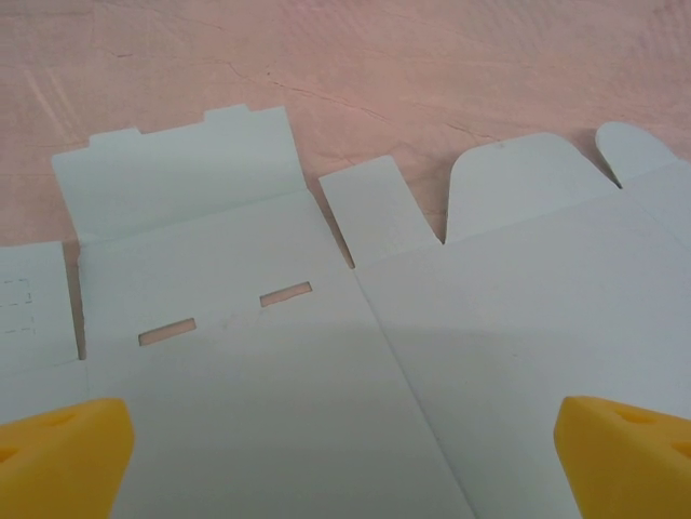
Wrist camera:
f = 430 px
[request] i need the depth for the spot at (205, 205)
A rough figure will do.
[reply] 0.18m
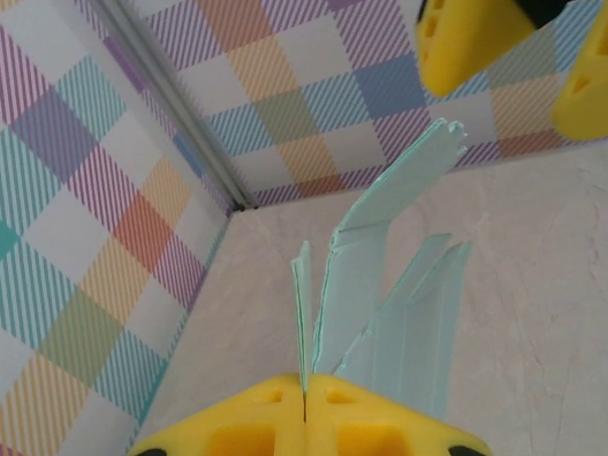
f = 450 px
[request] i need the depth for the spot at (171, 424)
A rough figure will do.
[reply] 0.55m
